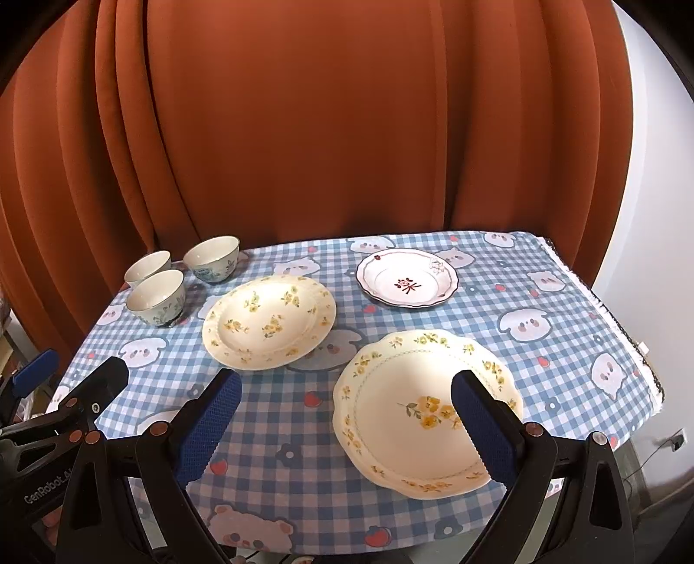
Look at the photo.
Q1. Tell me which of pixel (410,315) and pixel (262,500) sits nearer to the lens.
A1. pixel (262,500)

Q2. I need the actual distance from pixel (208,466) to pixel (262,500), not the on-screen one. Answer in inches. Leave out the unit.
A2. 3.0

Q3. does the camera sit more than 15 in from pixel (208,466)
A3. No

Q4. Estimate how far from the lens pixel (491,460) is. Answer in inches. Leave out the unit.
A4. 2.7

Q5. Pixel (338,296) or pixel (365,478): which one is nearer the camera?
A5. pixel (365,478)

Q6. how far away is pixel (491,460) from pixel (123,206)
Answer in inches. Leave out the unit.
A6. 34.1

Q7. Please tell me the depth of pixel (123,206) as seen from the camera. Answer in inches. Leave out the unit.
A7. 20.6

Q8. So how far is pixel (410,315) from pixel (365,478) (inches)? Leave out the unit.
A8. 10.2

